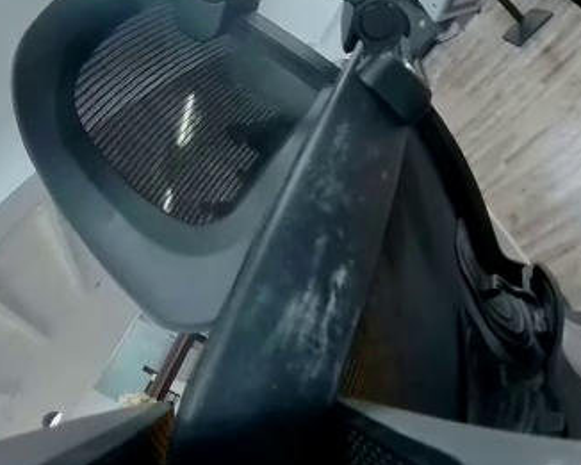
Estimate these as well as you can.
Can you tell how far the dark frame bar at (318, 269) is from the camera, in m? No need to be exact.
It's about 0.11 metres away.
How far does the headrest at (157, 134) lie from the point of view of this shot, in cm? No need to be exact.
13 centimetres, roughly.
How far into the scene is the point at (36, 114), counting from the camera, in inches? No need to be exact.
About 4 inches from the camera.
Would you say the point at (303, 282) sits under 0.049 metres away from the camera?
no
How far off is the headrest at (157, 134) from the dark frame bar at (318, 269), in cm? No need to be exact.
Approximately 11 centimetres.
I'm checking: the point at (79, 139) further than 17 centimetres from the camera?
no
